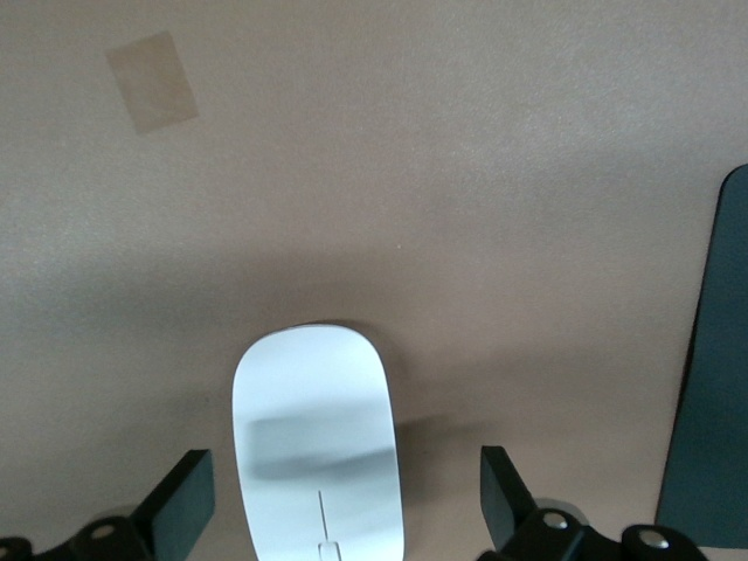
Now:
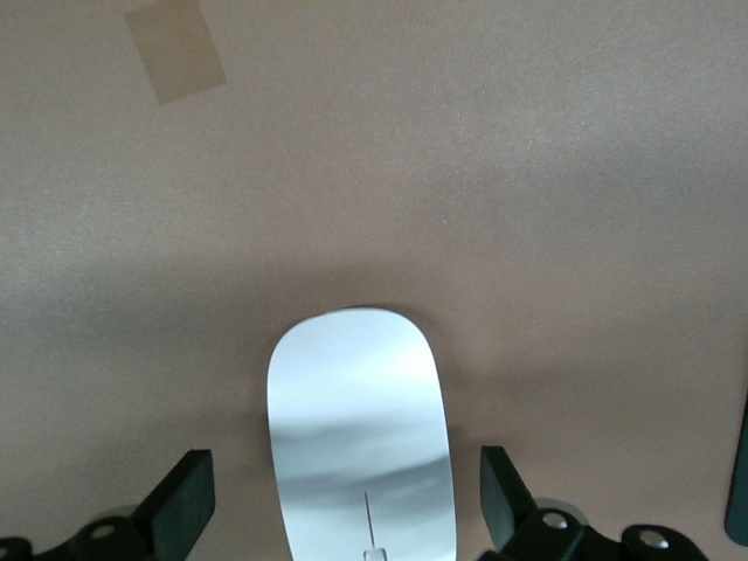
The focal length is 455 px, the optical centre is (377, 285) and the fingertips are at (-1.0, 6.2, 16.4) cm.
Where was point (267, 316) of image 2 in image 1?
[236, 329]
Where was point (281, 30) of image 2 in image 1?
[249, 69]
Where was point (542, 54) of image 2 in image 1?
[491, 94]
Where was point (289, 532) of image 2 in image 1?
[250, 521]
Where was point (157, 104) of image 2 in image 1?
[135, 134]
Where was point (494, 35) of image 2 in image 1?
[446, 76]
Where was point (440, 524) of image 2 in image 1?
[387, 516]
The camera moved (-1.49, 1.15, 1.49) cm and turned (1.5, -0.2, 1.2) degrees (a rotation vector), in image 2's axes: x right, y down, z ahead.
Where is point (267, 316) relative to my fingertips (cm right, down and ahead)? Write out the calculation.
Same point in image 1: (236, 329)
Lens distortion: small
Corrected for the turn = (236, 329) rotated by (-1.5, 0.2, -1.2) degrees = (238, 344)
Disparity in x = 238 - 267 = -29 px
Pixels from centre = 238 - 377 = -139 px
Depth = (focal length × move right - pixels from centre × move ahead) / disparity = (455 × (-1.49) - (-139) × 1.49) / (-29) = (-677.95 - (-207.11)) / (-29) = -470.84 / (-29) = 16.2 cm
Right of the camera = (x - centre x) × depth / focal length = (267 - 377) × 16.2 / 455 = -3.9 cm
Down from the camera = (y - centre y) × depth / focal length = (316 - 285) × 16.2 / 455 = 1.1 cm
From the fingertips = (right, down, depth) - fingertips = (-3.9, 1.1, 16.2) - (-1.0, 6.2, 16.4) = (-2.9, -5.1, -0.2) cm
Between the fingers? no
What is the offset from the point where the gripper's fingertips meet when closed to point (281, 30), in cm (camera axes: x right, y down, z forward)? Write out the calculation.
Same point in image 1: (249, 69)
Lens distortion: small
Corrected for the turn = (249, 69) rotated by (-1.5, 0.2, -1.2) degrees = (248, 86)
Disparity in y = 86 - 30 = 56 px
Pixels from centre = 86 - 285 = -199 px
Depth = (focal length × move down - pixels from centre × move ahead) / disparity = (455 × 1.15 - (-199) × 1.49) / 56 = (523.25 - (-296.51)) / 56 = 819.76 / 56 = 14.6 cm
Right of the camera = (x - centre x) × depth / focal length = (281 - 377) × 14.6 / 455 = -3.1 cm
Down from the camera = (y - centre y) × depth / focal length = (30 - 285) × 14.6 / 455 = -8.2 cm
From the fingertips = (right, down, depth) - fingertips = (-3.1, -8.2, 14.6) - (-1.0, 6.2, 16.4) = (-2.1, -14.4, -1.8) cm
Between the fingers? no
